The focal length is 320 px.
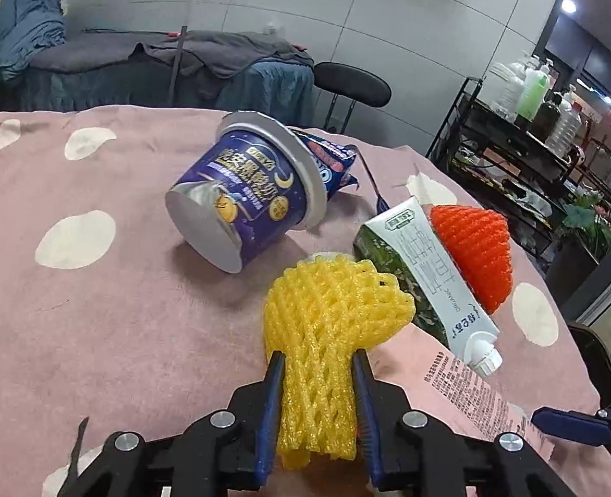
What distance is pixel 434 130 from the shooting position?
3.951 feet

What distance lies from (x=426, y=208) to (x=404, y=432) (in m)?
0.267

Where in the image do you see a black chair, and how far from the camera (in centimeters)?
(350, 85), 113.1 centimeters

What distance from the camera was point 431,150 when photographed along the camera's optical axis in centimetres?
123.1

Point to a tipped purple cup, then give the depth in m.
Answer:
(245,200), 0.161 m

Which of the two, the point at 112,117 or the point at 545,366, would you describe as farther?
the point at 112,117

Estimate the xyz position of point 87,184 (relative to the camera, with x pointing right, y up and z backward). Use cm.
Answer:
(-20.4, 6.4, -24.6)

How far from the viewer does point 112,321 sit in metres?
0.153

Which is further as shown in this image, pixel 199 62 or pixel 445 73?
pixel 445 73

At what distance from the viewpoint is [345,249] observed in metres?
0.242

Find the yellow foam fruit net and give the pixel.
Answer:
(334, 315)

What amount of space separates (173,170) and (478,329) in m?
0.280

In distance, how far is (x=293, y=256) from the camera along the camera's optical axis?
22.3cm

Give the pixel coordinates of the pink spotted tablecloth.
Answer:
[32, 293]

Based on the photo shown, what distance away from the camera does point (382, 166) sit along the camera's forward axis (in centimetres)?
35.0

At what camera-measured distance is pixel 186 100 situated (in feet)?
2.500

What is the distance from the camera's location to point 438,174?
1.266 feet

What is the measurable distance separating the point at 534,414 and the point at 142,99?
1063 mm

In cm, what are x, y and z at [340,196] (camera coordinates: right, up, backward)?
(3.1, 4.6, -27.9)

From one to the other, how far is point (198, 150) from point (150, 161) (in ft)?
0.165

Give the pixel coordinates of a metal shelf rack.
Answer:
(517, 136)

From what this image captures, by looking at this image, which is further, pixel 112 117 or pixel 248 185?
pixel 112 117
